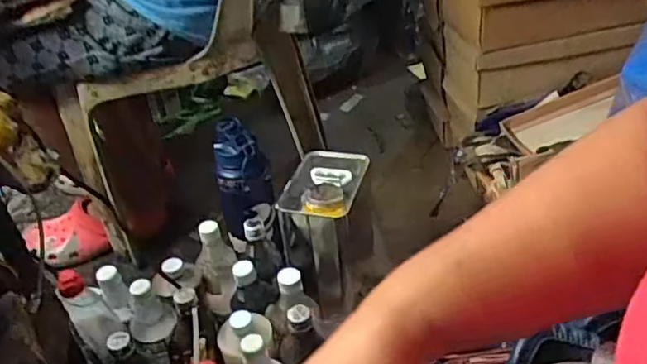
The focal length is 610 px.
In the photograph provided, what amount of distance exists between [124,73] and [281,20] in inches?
9.90

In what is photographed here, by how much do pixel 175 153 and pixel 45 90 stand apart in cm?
39.0

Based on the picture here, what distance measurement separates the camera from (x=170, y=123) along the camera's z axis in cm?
151.7

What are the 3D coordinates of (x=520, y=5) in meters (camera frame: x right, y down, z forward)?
(0.322, -0.288, 0.991)

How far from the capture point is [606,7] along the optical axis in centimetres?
102.2

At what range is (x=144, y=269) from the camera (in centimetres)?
111.8

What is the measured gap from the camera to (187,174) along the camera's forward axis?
1.311 metres

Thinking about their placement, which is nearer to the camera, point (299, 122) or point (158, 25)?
point (158, 25)

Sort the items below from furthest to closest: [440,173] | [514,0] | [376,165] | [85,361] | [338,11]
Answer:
[338,11], [376,165], [440,173], [514,0], [85,361]

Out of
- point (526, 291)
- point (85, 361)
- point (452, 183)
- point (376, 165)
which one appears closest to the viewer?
point (526, 291)

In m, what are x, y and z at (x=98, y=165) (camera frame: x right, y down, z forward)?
(-0.375, -0.027, 1.010)

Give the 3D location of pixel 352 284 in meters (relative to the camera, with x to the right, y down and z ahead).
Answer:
(0.049, 0.173, 1.020)

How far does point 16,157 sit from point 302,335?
0.408m

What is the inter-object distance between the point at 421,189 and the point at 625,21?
0.460 metres

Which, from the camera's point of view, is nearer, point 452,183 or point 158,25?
point 158,25

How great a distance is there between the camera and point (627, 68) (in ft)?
2.504

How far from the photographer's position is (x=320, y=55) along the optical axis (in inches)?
61.88

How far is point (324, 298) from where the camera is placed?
1006 mm

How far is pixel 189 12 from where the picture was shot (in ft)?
2.856

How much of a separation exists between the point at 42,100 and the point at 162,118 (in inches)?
22.04

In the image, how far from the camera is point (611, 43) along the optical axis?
104.8cm

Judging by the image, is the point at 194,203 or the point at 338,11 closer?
the point at 194,203

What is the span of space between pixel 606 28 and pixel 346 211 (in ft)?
1.874
